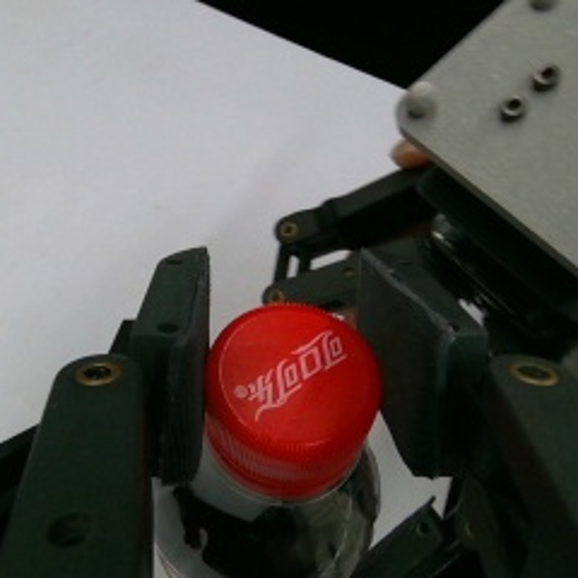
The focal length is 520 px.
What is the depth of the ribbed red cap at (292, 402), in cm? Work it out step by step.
Actual span ~ 3.3 cm
Edge pixels: (292, 307), (292, 497)
Span in pixels = 497 - 307 = 190 px
Depth = focal length * actual span / span in pixels = 520 * 3.3 / 190 = 9.0 cm
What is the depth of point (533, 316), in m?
0.131
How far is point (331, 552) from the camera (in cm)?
12.3
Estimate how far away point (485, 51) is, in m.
0.104
